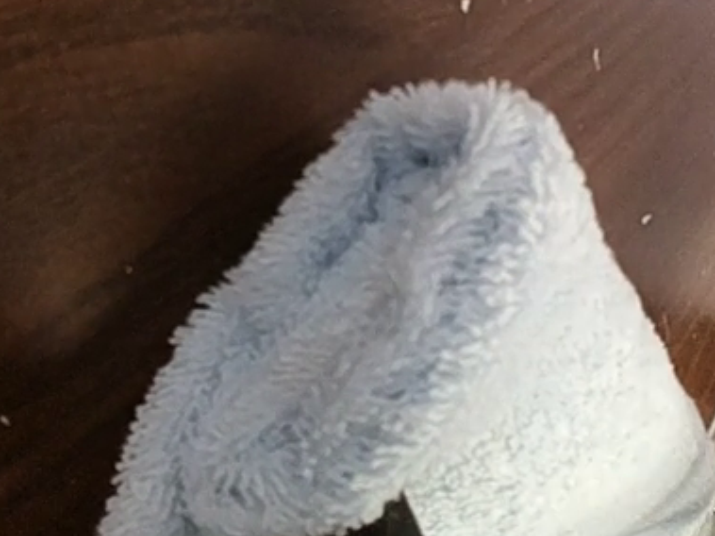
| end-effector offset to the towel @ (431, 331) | 8 mm to the right, 43 mm up and 7 mm back |
